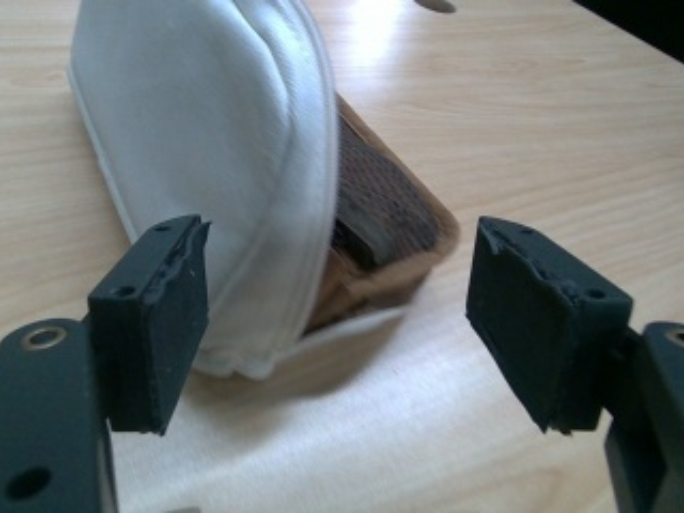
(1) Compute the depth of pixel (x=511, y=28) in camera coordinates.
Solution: From where the picture was taken, pixel (x=511, y=28) is about 0.508 meters away.
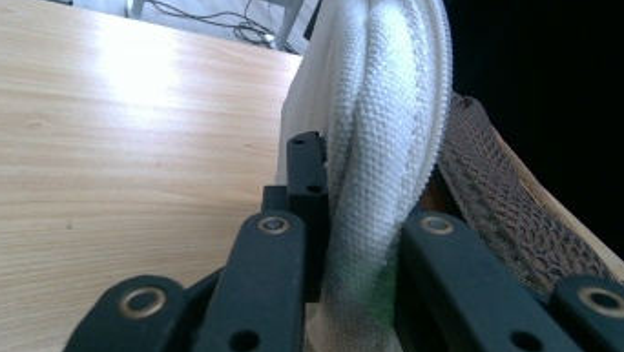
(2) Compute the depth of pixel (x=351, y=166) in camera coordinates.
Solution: From where the picture was taken, pixel (x=351, y=166) is about 0.084 meters away.
